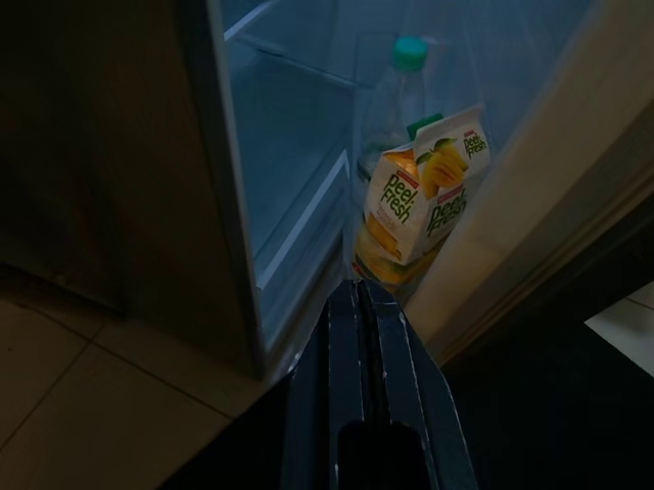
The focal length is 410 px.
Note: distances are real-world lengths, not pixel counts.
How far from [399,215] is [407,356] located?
27.5 centimetres

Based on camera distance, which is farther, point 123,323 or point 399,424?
point 123,323

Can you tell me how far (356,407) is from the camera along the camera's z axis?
0.07m

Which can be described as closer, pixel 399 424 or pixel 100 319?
pixel 399 424

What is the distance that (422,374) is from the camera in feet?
0.24

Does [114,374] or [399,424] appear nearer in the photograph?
[399,424]

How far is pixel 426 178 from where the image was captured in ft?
1.01

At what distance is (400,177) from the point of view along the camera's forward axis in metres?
0.32

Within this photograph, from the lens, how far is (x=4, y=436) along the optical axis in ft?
2.02

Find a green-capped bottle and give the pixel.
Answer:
[400,92]

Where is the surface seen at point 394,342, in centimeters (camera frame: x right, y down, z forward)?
(1.3, 1.9, 7.7)

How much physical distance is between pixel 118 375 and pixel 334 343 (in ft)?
2.40

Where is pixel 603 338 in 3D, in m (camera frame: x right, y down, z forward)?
(0.560, 0.189, 0.813)

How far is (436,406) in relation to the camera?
6.8 cm

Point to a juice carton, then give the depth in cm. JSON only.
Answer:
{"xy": [418, 199], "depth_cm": 31.8}

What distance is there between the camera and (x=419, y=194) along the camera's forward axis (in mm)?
315

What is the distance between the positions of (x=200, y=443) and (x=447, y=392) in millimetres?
686

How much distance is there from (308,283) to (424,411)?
0.57m

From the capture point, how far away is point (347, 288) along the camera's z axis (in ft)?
0.32
